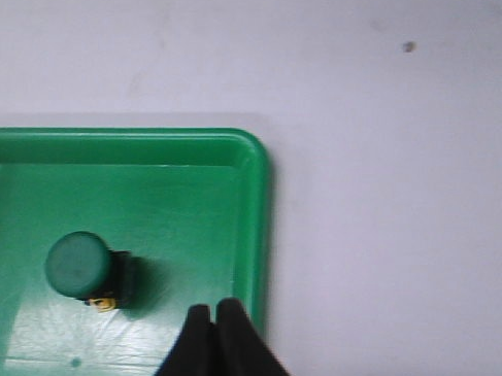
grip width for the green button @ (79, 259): 3.8 cm
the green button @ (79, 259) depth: 29.8 cm
